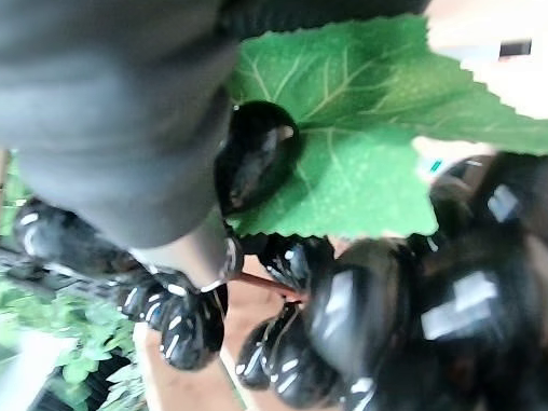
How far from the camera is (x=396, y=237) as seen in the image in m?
0.09

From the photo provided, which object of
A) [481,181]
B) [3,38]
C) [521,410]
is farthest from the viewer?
[481,181]

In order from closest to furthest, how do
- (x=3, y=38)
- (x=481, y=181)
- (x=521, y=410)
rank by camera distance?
(x=3, y=38), (x=521, y=410), (x=481, y=181)

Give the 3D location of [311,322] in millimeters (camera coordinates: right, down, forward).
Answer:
(9, 28, 82)

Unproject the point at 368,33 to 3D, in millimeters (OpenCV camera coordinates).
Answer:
(30, -54, 113)

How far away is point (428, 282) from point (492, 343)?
16 millimetres

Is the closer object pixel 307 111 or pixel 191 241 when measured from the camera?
pixel 191 241

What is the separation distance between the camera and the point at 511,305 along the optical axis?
71mm

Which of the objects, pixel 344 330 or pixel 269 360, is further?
pixel 269 360

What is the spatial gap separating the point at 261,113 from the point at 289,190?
29 mm

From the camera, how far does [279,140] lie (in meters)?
0.09

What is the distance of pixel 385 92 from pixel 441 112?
1.8 centimetres

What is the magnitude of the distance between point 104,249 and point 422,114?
10.4 centimetres

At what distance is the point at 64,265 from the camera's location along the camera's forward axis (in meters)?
0.09

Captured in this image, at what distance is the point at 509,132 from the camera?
0.10m

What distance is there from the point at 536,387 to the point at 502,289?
0.77 inches

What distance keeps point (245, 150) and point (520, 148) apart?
73mm

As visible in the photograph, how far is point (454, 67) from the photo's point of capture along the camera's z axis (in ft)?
0.38

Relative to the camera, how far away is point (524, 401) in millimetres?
69

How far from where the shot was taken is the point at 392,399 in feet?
0.23

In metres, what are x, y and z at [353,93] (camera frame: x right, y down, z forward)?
(0.026, -0.037, 0.118)

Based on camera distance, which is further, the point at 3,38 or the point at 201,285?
the point at 201,285

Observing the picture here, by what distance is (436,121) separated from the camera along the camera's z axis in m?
0.11
